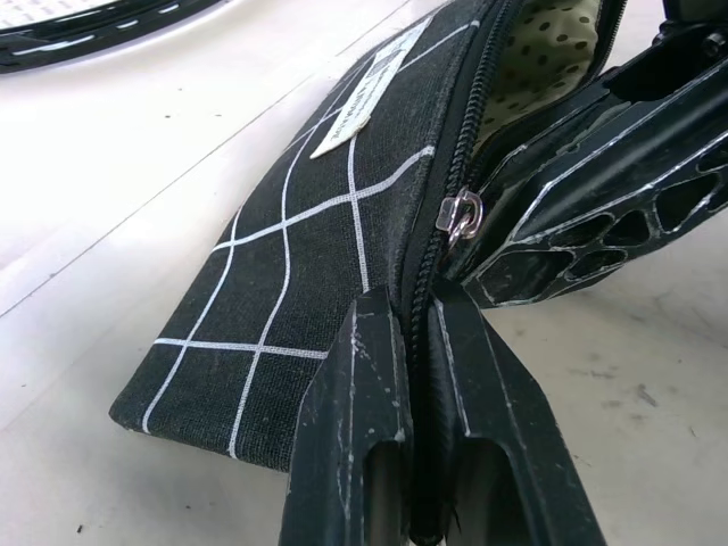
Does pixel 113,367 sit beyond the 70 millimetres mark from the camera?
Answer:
yes
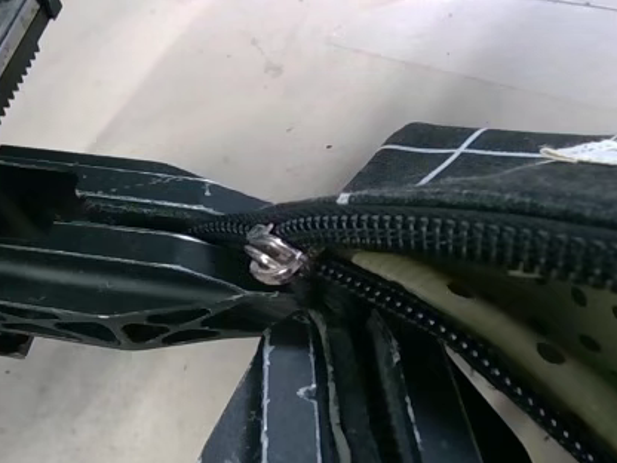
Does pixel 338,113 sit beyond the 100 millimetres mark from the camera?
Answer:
yes
